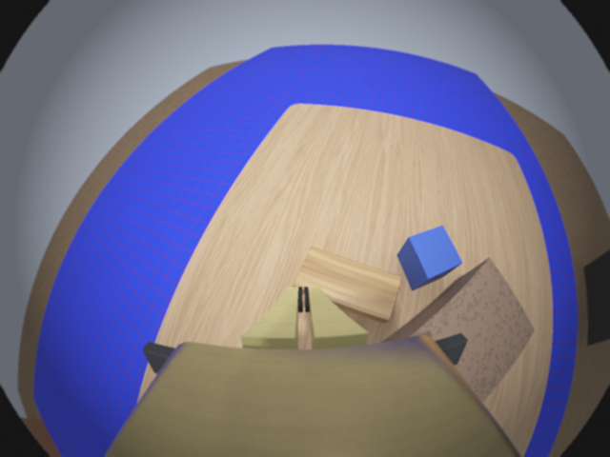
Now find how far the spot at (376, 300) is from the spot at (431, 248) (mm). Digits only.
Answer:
57
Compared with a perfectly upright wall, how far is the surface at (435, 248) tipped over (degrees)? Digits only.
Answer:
90
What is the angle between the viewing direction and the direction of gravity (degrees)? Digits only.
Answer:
31
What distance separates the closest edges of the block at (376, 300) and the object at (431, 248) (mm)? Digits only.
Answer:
11
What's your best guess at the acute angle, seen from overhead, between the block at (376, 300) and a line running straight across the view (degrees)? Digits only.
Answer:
24
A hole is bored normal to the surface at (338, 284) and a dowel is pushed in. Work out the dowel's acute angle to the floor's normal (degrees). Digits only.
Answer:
0
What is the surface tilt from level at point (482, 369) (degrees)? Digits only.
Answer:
0
